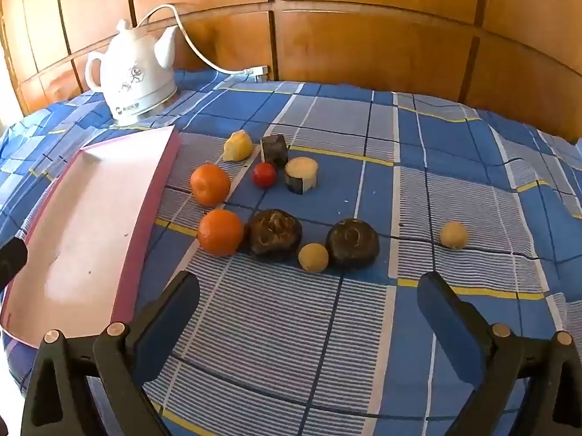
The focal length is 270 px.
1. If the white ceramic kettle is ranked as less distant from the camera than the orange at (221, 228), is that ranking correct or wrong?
Wrong
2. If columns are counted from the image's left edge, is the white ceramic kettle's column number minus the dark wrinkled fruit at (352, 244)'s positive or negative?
Negative
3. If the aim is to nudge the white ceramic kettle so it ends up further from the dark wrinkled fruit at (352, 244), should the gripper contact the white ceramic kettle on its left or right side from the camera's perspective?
Right
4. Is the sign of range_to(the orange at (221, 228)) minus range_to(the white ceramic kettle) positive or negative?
Negative
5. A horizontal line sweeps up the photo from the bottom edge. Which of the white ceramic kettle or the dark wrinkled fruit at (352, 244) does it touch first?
The dark wrinkled fruit
